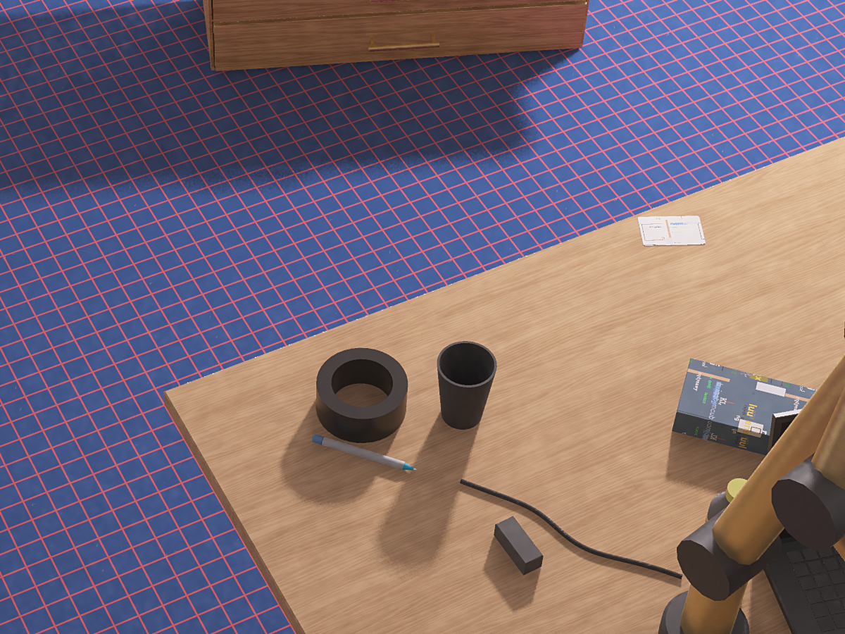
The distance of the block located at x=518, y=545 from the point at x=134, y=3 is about 2.2 meters.
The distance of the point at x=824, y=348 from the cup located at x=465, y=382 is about 0.5 meters.
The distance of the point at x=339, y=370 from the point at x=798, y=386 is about 0.6 meters.
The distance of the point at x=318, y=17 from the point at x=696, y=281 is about 1.5 meters.
